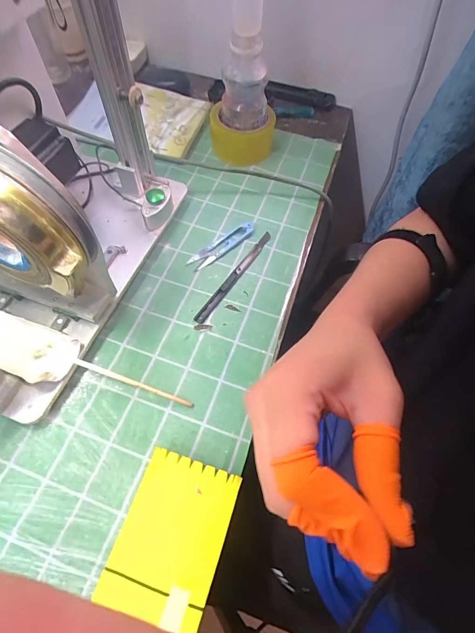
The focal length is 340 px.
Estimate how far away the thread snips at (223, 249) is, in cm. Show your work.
Opposite edges: (188, 265), (248, 222)
Physical size parallel to the image plane: about 9.6 cm
Apparent size = sqrt((248 - 188)^2 + (265 - 222)^2) = 74 px
Distance from the camera = focal length * physical size / apparent size = 340 * 9.6 / 74 = 44.1 cm
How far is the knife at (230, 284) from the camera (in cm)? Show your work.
Opposite edges: (270, 234), (196, 324)
Physical size parallel to the image plane: about 14.5 cm
Apparent size = sqrt((270 - 196)^2 + (324 - 234)^2) = 117 px
Distance from the camera = focal length * physical size / apparent size = 340 * 14.5 / 117 = 42.1 cm
